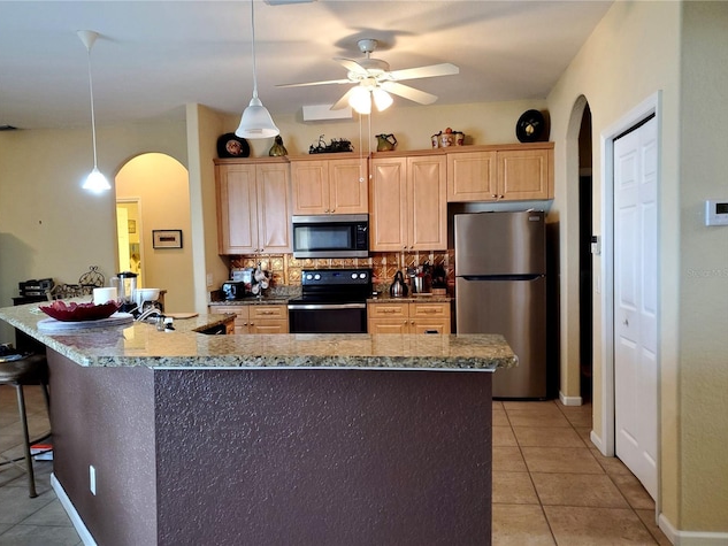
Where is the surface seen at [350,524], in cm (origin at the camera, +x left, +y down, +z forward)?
(4, 82, 153)

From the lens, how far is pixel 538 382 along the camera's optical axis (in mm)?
4115

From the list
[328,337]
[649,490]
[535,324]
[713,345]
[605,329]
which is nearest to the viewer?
[328,337]

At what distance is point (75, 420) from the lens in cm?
223

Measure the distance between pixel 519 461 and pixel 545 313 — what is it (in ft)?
5.02

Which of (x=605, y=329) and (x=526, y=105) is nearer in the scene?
(x=605, y=329)

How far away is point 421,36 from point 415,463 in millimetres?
2682

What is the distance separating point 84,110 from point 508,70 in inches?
155

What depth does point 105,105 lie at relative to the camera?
4366 millimetres

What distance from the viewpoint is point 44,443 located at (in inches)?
130

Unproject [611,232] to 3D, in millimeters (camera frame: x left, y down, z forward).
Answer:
(-1531, -249, 2924)

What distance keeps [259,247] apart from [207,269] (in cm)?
55

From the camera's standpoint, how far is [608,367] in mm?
2973

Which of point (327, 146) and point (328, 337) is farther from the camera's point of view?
point (327, 146)

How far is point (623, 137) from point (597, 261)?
2.67ft

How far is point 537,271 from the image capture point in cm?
406

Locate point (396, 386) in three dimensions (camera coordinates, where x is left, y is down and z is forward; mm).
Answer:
(-101, 358, 1481)

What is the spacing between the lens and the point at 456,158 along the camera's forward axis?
4445 millimetres

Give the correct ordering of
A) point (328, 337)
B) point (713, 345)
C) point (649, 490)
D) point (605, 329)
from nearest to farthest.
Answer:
point (328, 337), point (713, 345), point (649, 490), point (605, 329)

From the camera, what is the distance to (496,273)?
4.12 metres

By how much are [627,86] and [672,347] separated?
55.9 inches

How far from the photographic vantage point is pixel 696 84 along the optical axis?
1.99m

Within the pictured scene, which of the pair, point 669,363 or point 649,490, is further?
point 649,490
